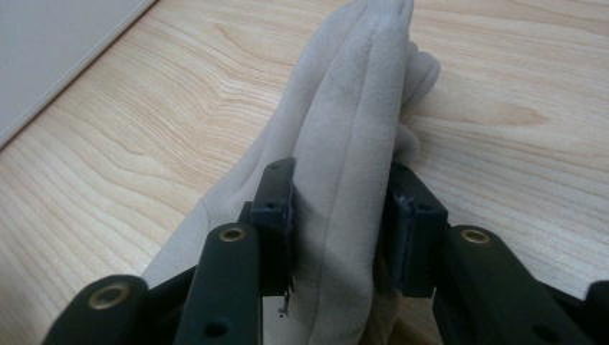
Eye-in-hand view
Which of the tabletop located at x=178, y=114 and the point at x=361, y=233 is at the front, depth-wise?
the point at x=361, y=233
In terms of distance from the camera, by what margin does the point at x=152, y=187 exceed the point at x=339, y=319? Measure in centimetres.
7.7 centimeters
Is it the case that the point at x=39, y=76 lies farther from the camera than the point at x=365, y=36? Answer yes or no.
yes
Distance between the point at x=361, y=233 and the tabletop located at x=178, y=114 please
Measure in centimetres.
13.8 centimeters
